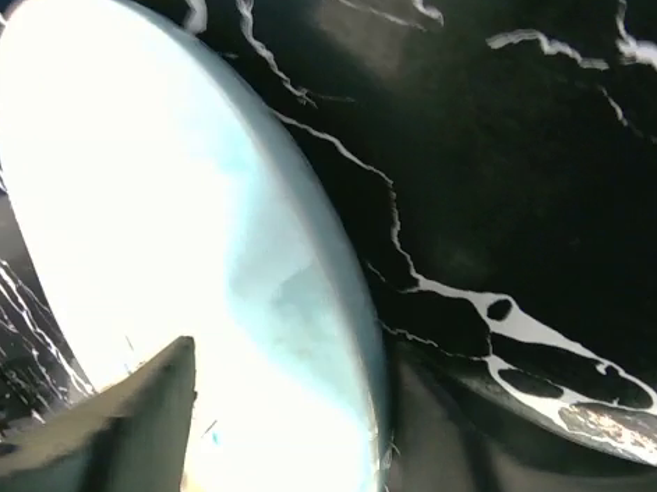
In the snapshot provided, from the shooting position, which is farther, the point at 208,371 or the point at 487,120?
the point at 208,371

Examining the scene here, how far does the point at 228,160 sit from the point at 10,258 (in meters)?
0.268

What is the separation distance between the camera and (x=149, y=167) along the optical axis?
16.4 cm

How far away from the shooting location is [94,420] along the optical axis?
87 millimetres

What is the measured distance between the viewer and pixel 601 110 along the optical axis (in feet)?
0.311

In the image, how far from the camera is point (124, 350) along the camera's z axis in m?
0.238

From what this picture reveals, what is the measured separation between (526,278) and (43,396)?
46.0 centimetres

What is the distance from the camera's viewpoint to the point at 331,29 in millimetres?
120

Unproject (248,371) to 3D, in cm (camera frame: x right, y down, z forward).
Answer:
(-2.7, 4.2, 17.9)

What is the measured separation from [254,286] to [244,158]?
41mm

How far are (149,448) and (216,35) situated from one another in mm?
101

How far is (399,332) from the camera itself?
14.7 centimetres

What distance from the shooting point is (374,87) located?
120 millimetres

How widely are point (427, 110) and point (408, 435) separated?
0.231 feet

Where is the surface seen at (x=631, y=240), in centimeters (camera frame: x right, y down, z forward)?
(5.4, -0.1, 10.1)

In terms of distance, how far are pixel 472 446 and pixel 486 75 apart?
0.066 meters

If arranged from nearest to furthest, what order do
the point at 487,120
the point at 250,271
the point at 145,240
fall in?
the point at 487,120 → the point at 250,271 → the point at 145,240

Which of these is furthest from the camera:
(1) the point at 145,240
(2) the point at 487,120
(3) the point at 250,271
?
(1) the point at 145,240

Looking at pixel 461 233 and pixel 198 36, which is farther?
pixel 198 36

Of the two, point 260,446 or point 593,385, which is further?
point 260,446

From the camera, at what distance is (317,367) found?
5.98 inches

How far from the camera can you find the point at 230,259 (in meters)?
0.159

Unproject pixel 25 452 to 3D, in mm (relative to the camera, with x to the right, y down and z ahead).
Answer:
(-42, 28, 71)
